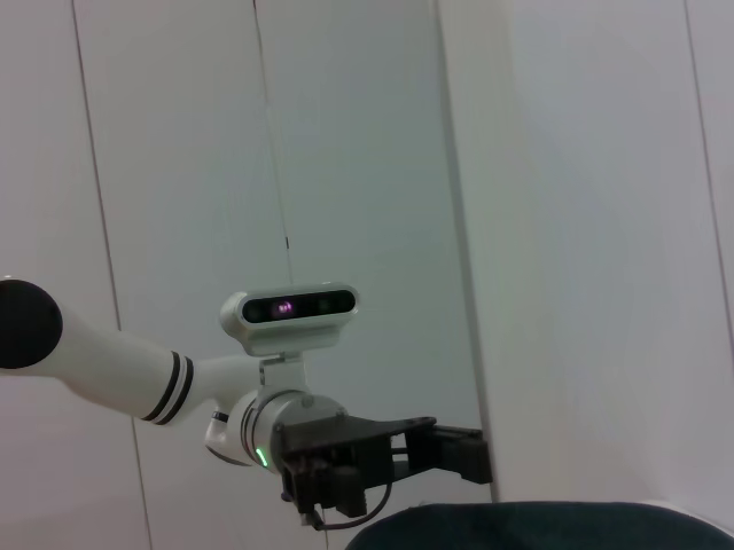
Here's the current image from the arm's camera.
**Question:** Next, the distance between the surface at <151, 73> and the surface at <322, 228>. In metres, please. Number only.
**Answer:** 0.43

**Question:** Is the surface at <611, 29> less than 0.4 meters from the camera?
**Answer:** no

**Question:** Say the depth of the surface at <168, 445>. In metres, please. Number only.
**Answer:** 1.49

